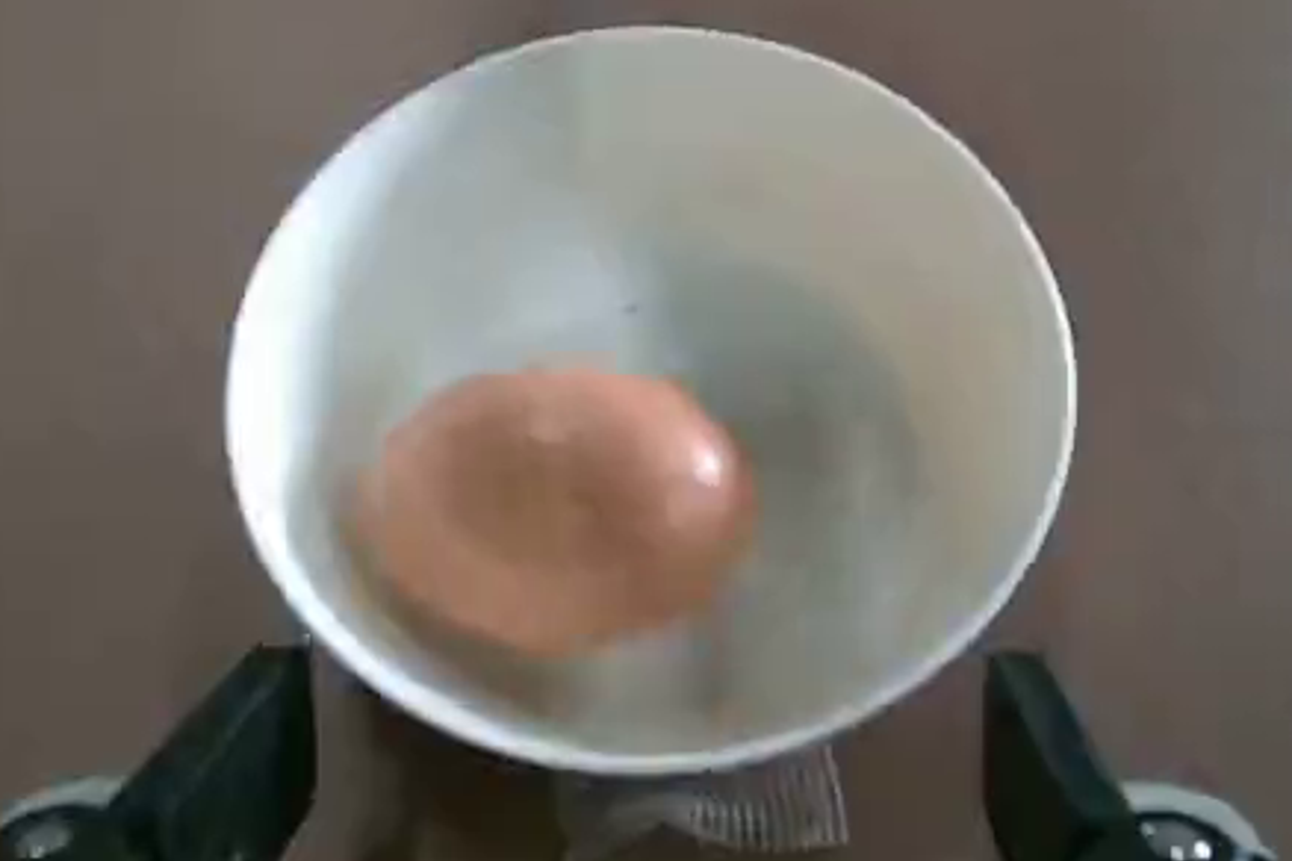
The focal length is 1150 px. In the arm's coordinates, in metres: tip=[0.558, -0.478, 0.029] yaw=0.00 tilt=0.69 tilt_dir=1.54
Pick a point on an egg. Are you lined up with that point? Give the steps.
Egg: at (553, 499)
Going straight down, the gripper lands at: (660, 702)
Error right in the picture ≈ -0.016 m
Error up in the picture ≈ 0.023 m
Picture right, in the arm's axes = (cos(yaw), sin(yaw)) = (cos(0.00), sin(0.00)) = (1.000, 0.000)
Picture up, in the arm's axes = (-sin(yaw), cos(yaw)) = (0.000, 1.000)
Move = error right × picture right + error up × picture up = -0.016 × (1.000, 0.000) + 0.023 × (0.000, 1.000) = (-0.016, 0.023) m
New position = tip + move = (0.558, -0.478) + (-0.016, 0.023) = (0.542, -0.455) m
Length of the move = √((-0.016)² + 0.023²) = 0.028 m
Lined up (within 0.02 m)? 0.028 ≥ 0.02, so no
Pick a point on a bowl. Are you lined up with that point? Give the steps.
Bowl: at (653, 160)
Going straight down, the gripper lands at: (660, 702)
Error right in the picture ≈ -0.003 m
Error up in the picture ≈ 0.079 m
Picture right, in the arm's axes = (cos(yaw), sin(yaw)) = (cos(0.00), sin(0.00)) = (1.000, 0.000)
Picture up, in the arm's axes = (-sin(yaw), cos(yaw)) = (0.000, 1.000)
Move = error right × picture right + error up × picture up = -0.003 × (1.000, 0.000) + 0.079 × (0.000, 1.000) = (-0.003, 0.079) m
New position = tip + move = (0.558, -0.478) + (-0.003, 0.079) = (0.555, -0.399) m
Length of the move = √((-0.003)² + 0.079²) = 0.079 m
Lined up (within 0.02 m)? 0.079 ≥ 0.02, so no
